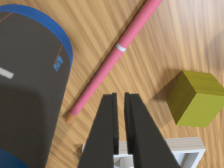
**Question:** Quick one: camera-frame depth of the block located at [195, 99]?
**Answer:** 0.121 m

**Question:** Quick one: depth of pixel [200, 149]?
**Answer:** 0.188 m

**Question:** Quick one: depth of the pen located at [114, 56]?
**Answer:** 0.121 m

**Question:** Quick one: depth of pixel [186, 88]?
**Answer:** 0.130 m

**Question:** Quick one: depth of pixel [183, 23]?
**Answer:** 0.115 m

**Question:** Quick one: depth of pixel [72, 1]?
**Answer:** 0.104 m

